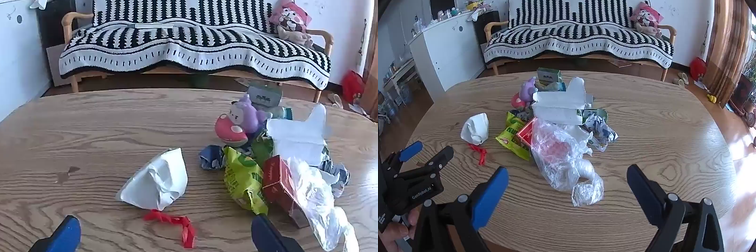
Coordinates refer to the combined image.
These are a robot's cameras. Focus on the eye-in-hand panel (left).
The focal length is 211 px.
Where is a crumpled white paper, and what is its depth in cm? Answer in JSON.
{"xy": [156, 182], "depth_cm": 22.5}
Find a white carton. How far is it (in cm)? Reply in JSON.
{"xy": [297, 137], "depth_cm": 24.4}
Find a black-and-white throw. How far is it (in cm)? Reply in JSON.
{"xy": [190, 36], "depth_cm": 97.2}
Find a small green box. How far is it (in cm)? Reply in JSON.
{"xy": [262, 93], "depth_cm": 28.9}
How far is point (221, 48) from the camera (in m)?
0.962
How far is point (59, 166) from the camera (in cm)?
31.1
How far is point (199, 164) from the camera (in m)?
0.315
